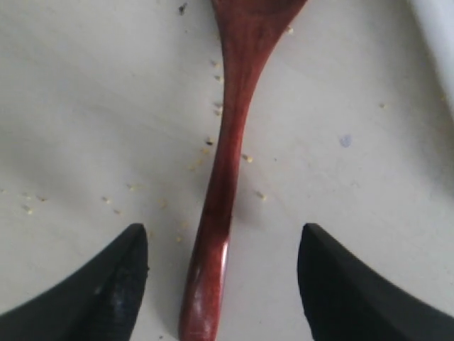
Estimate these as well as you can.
### how far ahead of the gripper tips is the wooden spoon at column 252, row 25 along its axis
Answer in inches. No need to be exact. Number only.
1

### What would it take, sideways and vertically, for the arm to point at the wooden spoon at column 252, row 25 (inches)? No need to be exact. Number only. Count left and up as positive.
(0, 3)

